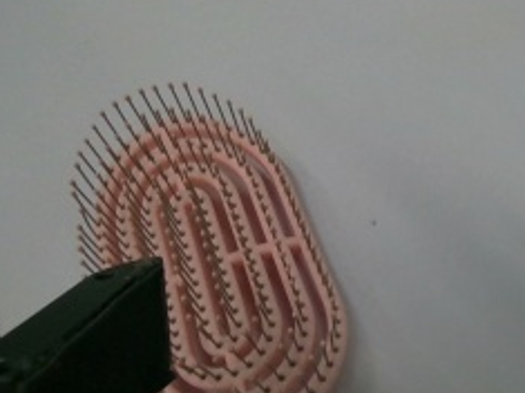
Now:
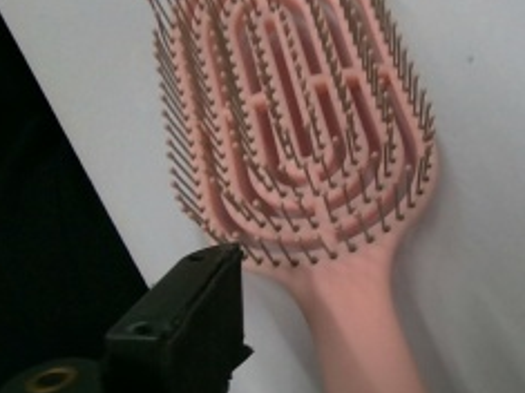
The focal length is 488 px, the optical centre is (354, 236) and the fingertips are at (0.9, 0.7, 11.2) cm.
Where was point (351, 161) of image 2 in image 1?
[266, 338]
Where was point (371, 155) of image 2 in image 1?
[287, 330]
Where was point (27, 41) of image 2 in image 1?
out of view
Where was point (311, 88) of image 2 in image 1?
[228, 266]
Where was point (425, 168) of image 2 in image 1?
[335, 338]
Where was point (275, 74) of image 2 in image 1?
[195, 255]
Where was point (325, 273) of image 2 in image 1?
out of view
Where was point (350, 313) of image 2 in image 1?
out of view
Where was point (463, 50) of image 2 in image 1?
[367, 214]
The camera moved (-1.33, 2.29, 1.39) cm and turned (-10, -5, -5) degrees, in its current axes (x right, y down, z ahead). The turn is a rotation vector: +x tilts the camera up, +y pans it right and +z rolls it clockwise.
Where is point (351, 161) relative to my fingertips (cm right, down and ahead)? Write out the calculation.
In image 1: (266, 338)
Lens distortion: small
With the camera's turn undone = (266, 338) rotated by (10, 5, 5) degrees = (306, 245)
Shift in y = 245 - 161 = 84 px
Pixels from centre = 245 - 236 = 9 px
Depth = (focal length × move down - pixels from centre × move ahead) / shift = (488 × 2.29 - 9 × 1.39) / 84 = (1117.52 - 12.51) / 84 = 1105.01 / 84 = 13.2 cm
Right of the camera = (x - centre x) × depth / focal length = (351 - 354) × 13.2 / 488 = -0.1 cm
Down from the camera = (y - centre y) × depth / focal length = (161 - 236) × 13.2 / 488 = -2.0 cm
From the fingertips = (right, down, depth) - fingertips = (-0.1, -2.0, 13.2) - (0.9, 0.7, 11.2) = (-1.0, -2.7, 2.0) cm
Between the fingers? no
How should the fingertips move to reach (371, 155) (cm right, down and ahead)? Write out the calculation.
In image 1: (287, 330)
Lens distortion: small
With the camera's turn undone = (287, 330) rotated by (10, 5, 5) degrees = (327, 239)
Shift in y = 239 - 155 = 84 px
Pixels from centre = 239 - 236 = 3 px
Depth = (focal length × move down - pixels from centre × move ahead) / shift = (488 × 2.29 - 3 × 1.39) / 84 = (1117.52 - 4.17) / 84 = 1113.35 / 84 = 13.3 cm
Right of the camera = (x - centre x) × depth / focal length = (371 - 354) × 13.3 / 488 = 0.5 cm
Down from the camera = (y - centre y) × depth / focal length = (155 - 236) × 13.3 / 488 = -2.2 cm
From the fingertips = (right, down, depth) - fingertips = (0.5, -2.2, 13.3) - (0.9, 0.7, 11.2) = (-0.4, -2.9, 2.1) cm
Between the fingers? no
